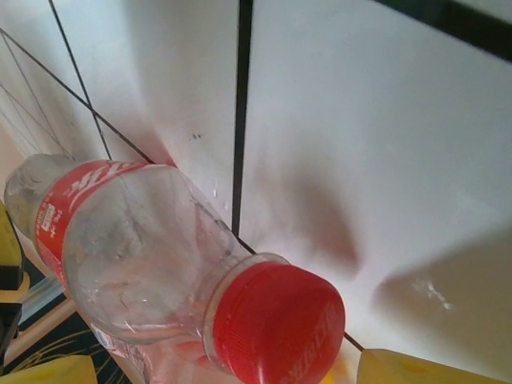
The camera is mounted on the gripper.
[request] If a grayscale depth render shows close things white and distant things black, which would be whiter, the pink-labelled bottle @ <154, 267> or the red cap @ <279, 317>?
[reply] the red cap
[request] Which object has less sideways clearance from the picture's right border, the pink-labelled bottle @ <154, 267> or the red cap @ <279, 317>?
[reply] the red cap
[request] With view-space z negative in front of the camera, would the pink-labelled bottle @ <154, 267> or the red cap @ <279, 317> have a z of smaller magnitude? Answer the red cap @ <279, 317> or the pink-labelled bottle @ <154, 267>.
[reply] the red cap
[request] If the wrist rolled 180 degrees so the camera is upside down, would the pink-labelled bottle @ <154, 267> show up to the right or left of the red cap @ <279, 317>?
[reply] right
